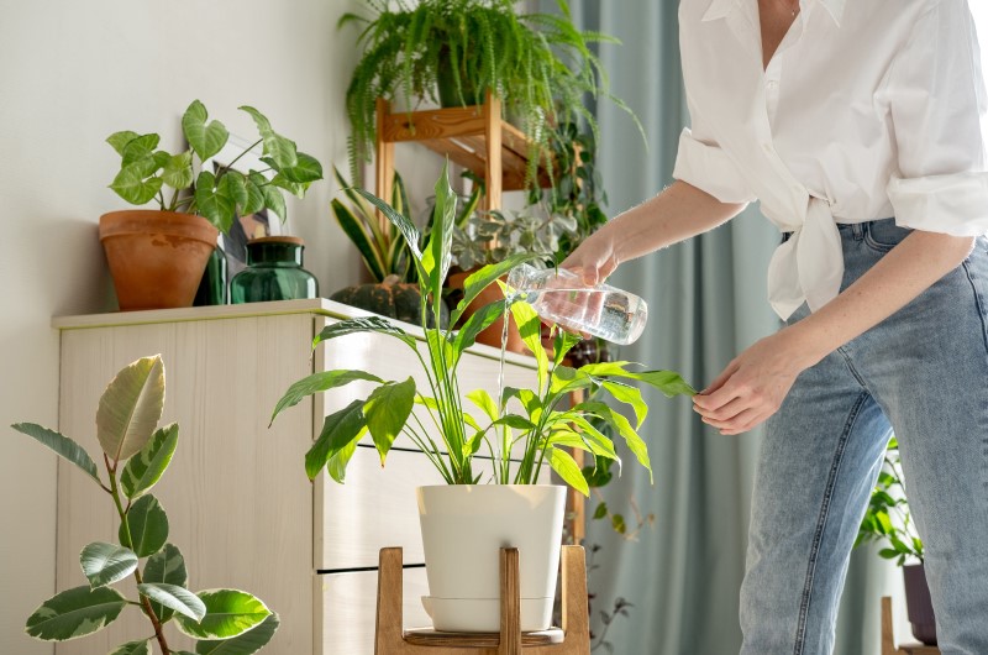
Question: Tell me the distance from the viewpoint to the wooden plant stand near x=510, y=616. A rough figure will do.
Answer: 2.16 meters.

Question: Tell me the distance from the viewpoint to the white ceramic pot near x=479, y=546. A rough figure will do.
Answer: 2.21 meters.

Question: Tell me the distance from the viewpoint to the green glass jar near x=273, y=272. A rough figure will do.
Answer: 2.90 meters.

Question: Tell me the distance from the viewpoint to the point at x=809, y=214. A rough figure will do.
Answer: 2.26 meters.

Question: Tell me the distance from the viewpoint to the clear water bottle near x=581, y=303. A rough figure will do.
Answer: 2.42 meters.

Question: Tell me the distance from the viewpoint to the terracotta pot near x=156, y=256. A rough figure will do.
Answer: 2.76 meters.

